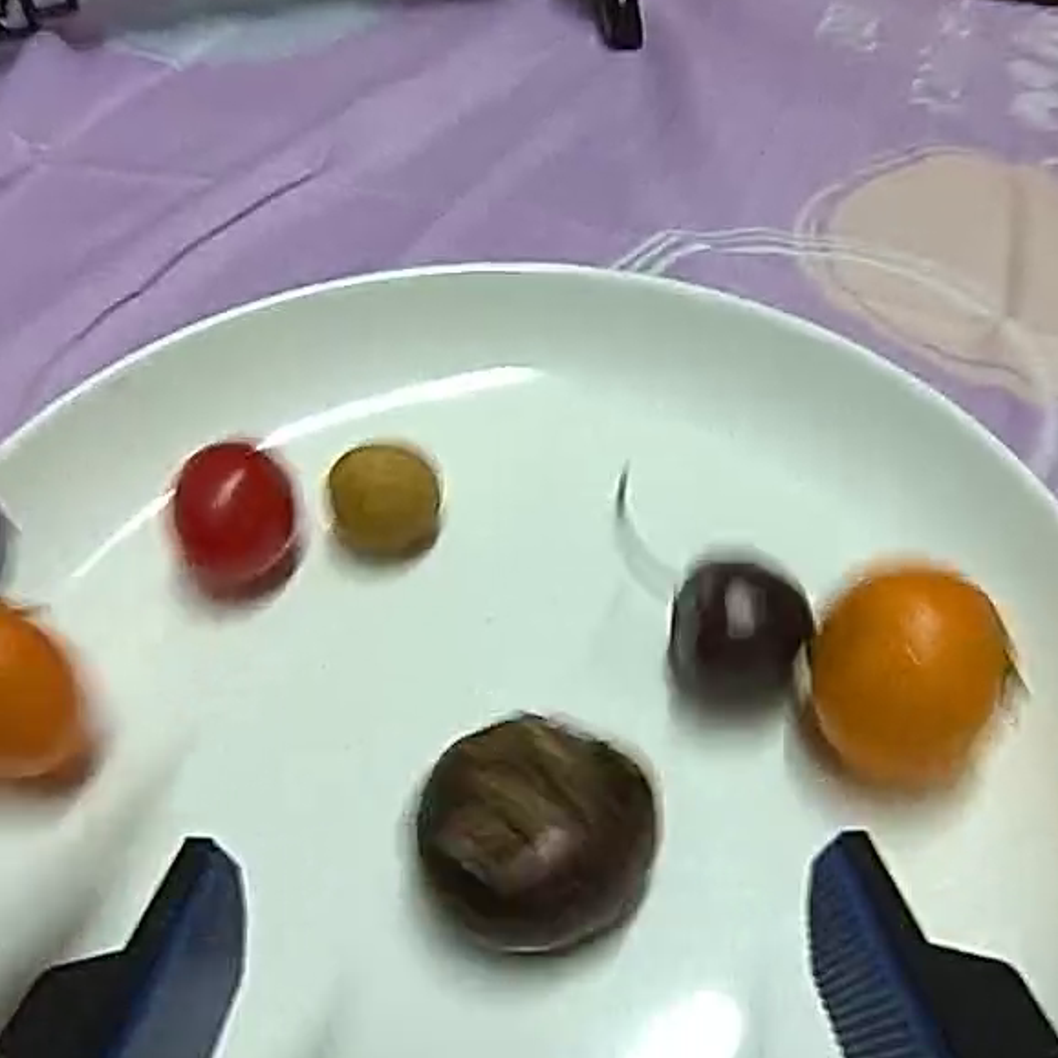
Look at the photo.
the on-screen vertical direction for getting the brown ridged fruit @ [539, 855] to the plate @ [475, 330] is up
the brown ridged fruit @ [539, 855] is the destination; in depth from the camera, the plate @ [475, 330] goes closer
